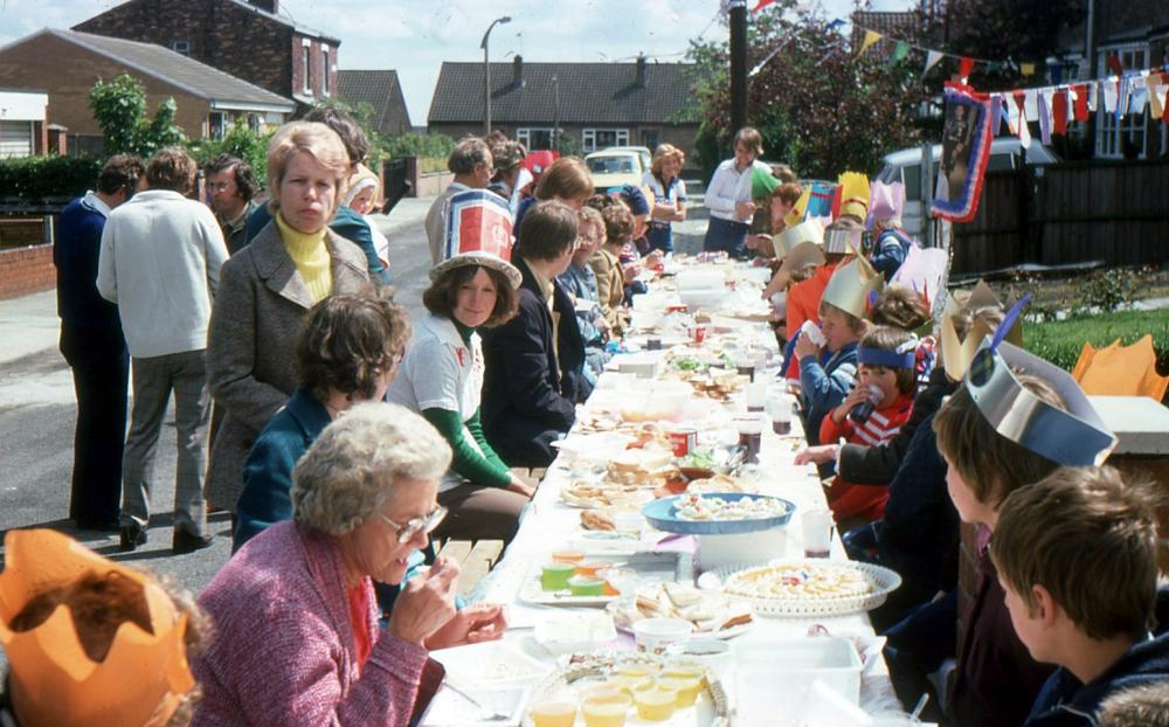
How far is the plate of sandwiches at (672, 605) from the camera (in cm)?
368.0
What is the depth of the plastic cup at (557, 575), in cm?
395.9
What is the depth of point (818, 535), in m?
4.137
